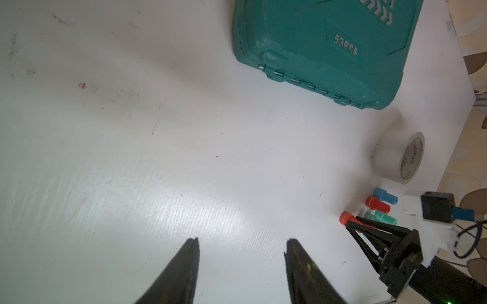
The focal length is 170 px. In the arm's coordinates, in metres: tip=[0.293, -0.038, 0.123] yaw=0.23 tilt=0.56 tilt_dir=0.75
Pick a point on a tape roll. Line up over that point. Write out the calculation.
Tape roll: at (398, 155)
Going straight down, the gripper lands at: (195, 181)
Gap right in the picture ≈ 0.359 m
Gap up in the picture ≈ -0.002 m
Picture right, in the arm's axes = (cos(yaw), sin(yaw)) = (cos(0.23), sin(0.23)) = (0.974, 0.228)
Picture up, in the arm's axes = (-sin(yaw), cos(yaw)) = (-0.228, 0.974)
Move = gap right · picture right + gap up · picture up = 0.359 · (0.974, 0.228) + (-0.002) · (-0.228, 0.974) = (0.350, 0.080) m
Target = tip + move = (0.293, -0.038) + (0.350, 0.080) = (0.643, 0.042) m
Length of the move = √(0.350² + 0.080²) = 0.359 m
Lined up before the move (within 0.02 m)? 0.359 ≥ 0.02, so no
